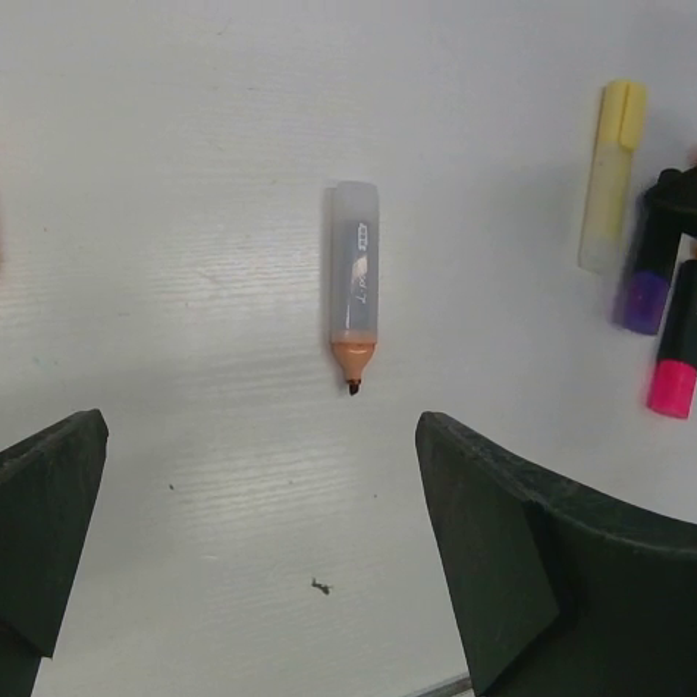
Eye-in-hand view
I'm curious how long the purple cap at 646,294 is. (Unit: cm) Digits only.

3.6

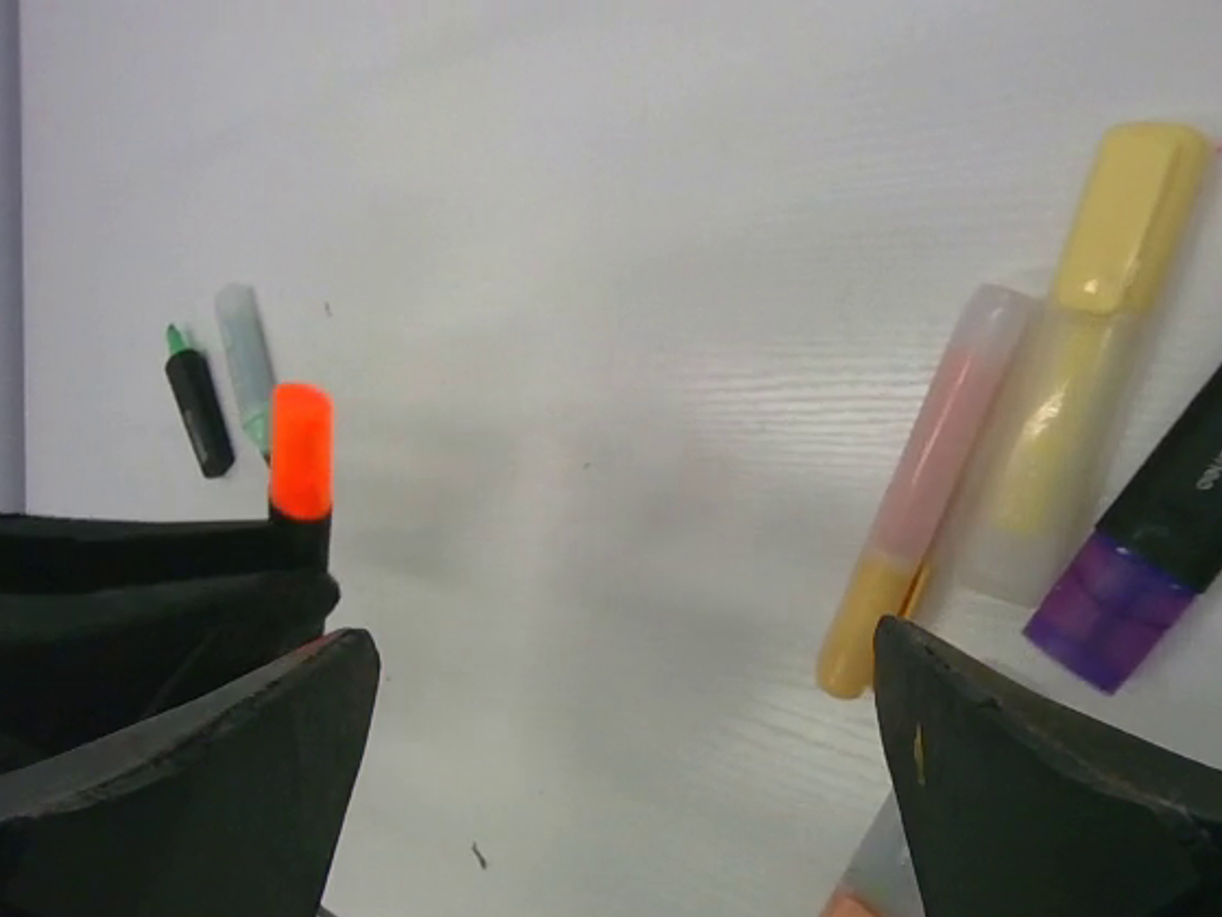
I'm curious how long the yellow cap at 1151,164 is. (Unit: cm) Digits only.

4.2

